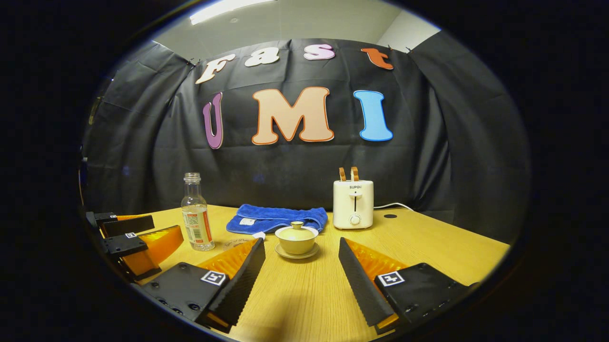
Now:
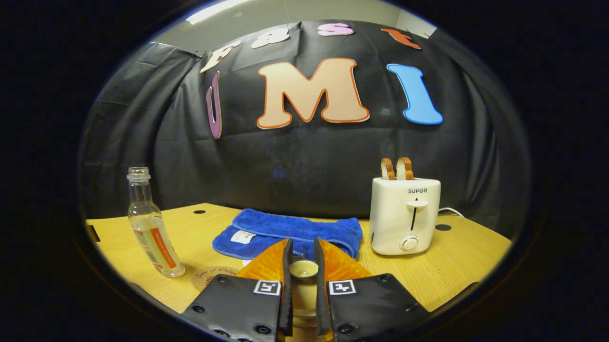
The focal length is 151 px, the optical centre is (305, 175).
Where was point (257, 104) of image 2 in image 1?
[250, 123]
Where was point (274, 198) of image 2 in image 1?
[263, 196]
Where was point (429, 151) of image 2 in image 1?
[378, 161]
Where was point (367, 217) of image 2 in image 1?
[331, 208]
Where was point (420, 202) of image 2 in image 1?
[357, 193]
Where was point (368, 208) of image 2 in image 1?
[332, 202]
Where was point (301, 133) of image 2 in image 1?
[284, 148]
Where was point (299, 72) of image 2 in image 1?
[284, 99]
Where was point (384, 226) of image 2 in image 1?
[338, 210]
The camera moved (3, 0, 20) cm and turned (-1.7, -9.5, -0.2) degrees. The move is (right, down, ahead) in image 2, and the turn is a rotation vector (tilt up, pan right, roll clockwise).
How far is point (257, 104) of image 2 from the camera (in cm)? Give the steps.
Match in image 1: (250, 123)
Lens distortion: too large to triangulate
Estimated depth ≈ 50.7 cm
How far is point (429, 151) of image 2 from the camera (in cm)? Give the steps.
Match in image 1: (378, 161)
Lens distortion: too large to triangulate
Estimated depth ≈ 37.0 cm
